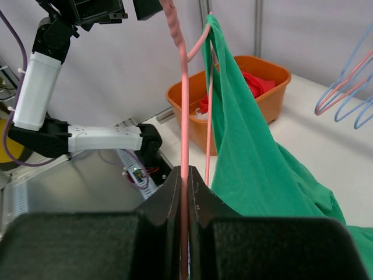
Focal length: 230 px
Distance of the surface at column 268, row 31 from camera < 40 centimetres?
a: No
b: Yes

a

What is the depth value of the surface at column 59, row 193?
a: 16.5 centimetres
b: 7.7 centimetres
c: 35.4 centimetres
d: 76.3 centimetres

d

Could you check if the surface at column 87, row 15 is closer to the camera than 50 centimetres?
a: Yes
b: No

a

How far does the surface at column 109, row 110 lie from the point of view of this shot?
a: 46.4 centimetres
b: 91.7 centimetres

b

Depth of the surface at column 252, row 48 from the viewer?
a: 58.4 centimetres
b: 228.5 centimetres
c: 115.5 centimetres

c

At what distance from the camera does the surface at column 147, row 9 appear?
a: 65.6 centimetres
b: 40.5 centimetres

b

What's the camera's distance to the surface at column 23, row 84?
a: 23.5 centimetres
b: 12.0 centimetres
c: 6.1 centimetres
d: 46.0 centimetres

d

